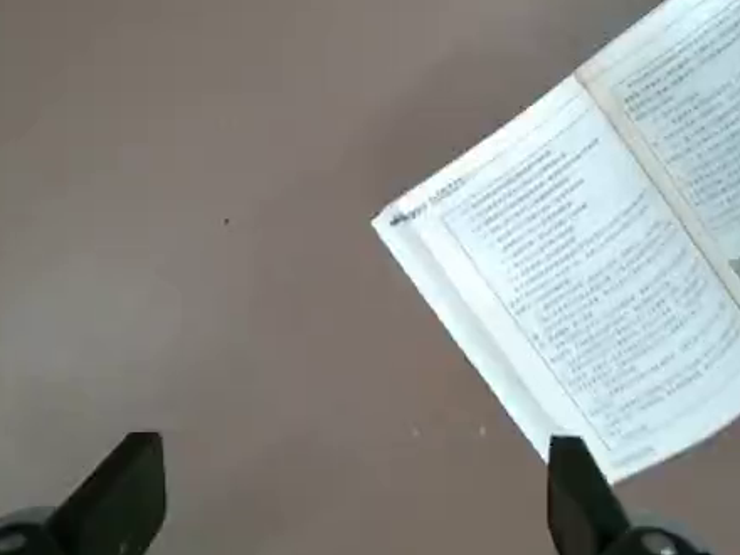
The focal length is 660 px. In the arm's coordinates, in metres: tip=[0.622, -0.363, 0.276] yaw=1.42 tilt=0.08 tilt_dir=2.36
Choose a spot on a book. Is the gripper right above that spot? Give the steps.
Book: at (661, 274)
Spot straight below the gripper: (369, 283)
Gap right in the image ≈ 0.183 m
Gap up in the image ≈ 0.008 m
Image right, in the arm's axes = (cos(yaw), sin(yaw)) = (cos(1.42), sin(1.42)) = (0.150, 0.989)
Image up, in the arm's axes = (-sin(yaw), cos(yaw)) = (-0.989, 0.150)
Move = gap right · image right + gap up · image up = 0.183 · (0.150, 0.989) + 0.008 · (-0.989, 0.150) = (0.020, 0.182) m
Goal = tip + move = (0.622, -0.363) + (0.020, 0.182) = (0.642, -0.181) m
Distance to move = √(0.020² + 0.182²) = 0.183 m
Lined up (within 0.02 m)? 0.183 ≥ 0.02, so no
